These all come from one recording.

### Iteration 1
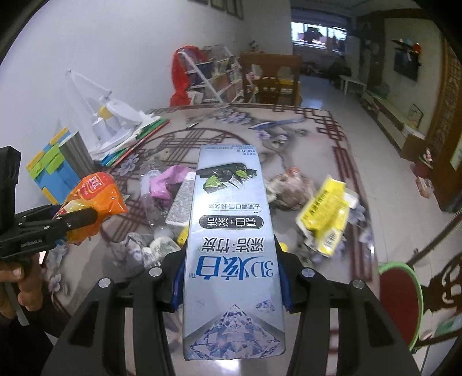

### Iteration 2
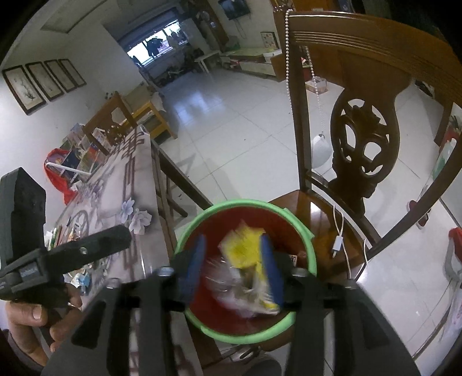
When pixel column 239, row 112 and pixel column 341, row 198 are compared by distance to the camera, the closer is pixel column 341, row 198.
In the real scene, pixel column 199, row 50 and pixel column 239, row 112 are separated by 3399 mm, point to point.
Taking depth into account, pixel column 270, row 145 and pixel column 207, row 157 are 570 mm apart.
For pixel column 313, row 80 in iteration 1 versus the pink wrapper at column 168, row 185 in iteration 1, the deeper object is pixel column 313, row 80 in iteration 1.
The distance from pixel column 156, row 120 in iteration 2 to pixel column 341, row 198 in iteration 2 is 2143 mm.
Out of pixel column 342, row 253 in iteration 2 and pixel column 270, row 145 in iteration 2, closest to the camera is pixel column 342, row 253 in iteration 2.
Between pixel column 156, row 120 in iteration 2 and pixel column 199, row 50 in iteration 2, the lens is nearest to pixel column 156, row 120 in iteration 2.
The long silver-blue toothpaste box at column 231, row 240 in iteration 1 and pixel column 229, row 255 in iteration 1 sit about 8 mm from each other.
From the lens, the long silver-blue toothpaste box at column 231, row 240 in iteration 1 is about 92 mm away.
